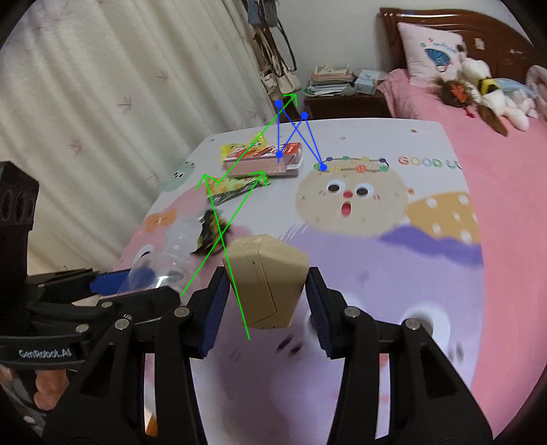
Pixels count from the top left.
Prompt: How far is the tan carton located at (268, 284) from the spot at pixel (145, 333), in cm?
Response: ~7.4 centimetres

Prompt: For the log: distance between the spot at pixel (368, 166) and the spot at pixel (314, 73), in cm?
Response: 107.5 centimetres

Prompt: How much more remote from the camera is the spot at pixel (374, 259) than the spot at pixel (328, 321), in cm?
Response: Depth difference is 15.0 centimetres.

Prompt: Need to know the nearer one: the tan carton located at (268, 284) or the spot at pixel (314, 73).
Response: The tan carton located at (268, 284) is the nearer one.

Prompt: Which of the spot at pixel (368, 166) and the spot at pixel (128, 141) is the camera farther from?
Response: The spot at pixel (128, 141) is deeper.

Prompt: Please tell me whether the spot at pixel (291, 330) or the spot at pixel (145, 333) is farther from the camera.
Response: Looks like the spot at pixel (291, 330).

